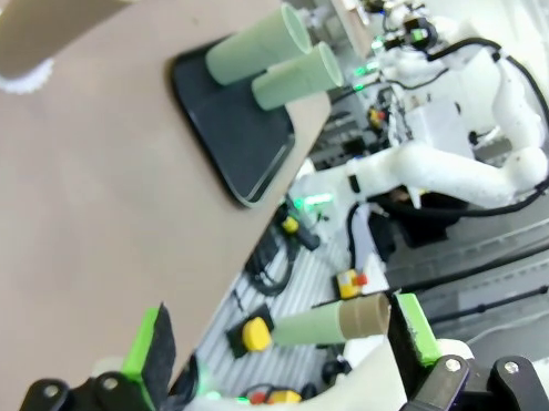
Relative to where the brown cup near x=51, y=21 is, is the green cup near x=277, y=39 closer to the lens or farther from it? farther
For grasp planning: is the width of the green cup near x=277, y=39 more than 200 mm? no
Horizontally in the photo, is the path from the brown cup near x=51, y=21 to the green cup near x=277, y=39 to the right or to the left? right
